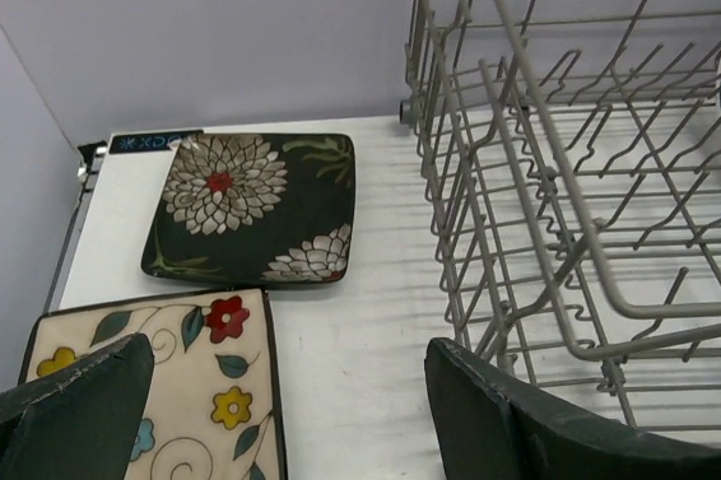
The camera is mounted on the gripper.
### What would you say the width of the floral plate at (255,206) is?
195mm

